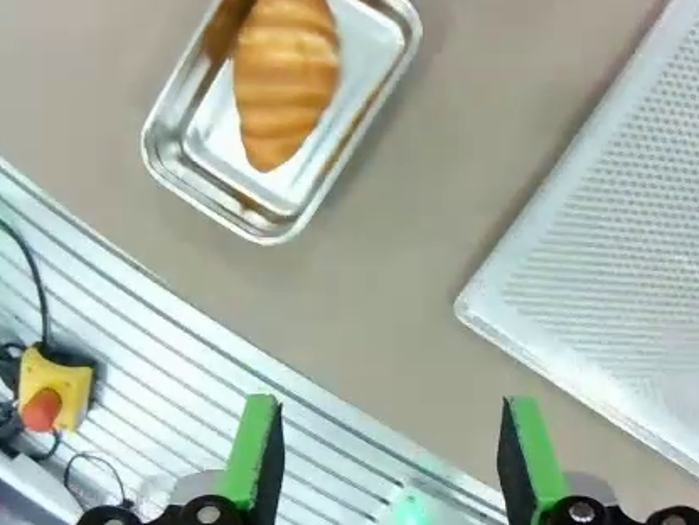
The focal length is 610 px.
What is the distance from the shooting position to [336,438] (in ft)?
2.140

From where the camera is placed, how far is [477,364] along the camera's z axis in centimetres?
46.4

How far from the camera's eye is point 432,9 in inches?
15.81

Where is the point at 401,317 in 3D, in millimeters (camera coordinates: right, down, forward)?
(39, 42, 461)

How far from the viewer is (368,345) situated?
469 mm

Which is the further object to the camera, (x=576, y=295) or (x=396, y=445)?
(x=396, y=445)

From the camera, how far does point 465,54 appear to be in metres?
0.407

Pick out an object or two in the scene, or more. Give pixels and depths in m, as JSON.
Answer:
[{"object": "croissant", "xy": [287, 63], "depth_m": 0.379}, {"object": "perforated tray", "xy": [645, 278], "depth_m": 0.430}, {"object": "tabletop", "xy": [528, 123], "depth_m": 0.414}]

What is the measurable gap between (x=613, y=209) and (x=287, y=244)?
24.5cm

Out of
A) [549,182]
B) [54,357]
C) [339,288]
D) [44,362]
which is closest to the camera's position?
[549,182]

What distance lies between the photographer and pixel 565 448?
47.4 cm

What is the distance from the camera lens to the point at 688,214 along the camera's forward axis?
41.5 centimetres

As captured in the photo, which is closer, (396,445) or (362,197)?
(362,197)

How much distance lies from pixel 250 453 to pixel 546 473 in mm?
61

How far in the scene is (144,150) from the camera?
38.7 cm

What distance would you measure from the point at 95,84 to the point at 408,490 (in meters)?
0.519

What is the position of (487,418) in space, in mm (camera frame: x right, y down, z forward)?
(110, 126, 474)

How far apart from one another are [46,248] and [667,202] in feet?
2.043
